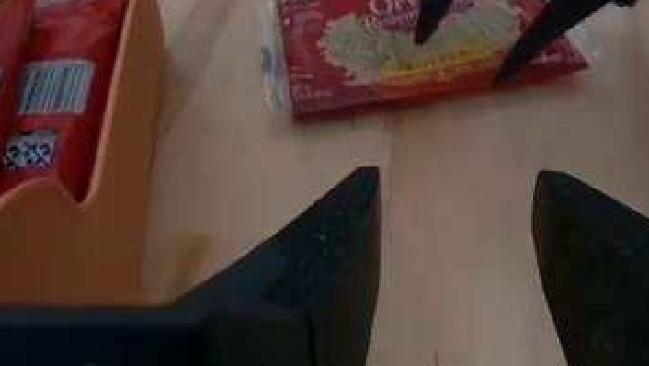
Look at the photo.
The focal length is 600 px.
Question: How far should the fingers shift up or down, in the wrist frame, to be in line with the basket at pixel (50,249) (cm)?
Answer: 4.5 down

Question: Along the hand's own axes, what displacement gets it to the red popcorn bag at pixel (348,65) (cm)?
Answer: 4.6 left, 4.1 down, 22.1 forward

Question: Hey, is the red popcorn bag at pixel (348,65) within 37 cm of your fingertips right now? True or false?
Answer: true

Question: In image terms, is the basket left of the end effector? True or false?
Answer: true

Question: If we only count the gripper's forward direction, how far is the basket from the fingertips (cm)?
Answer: 4.9

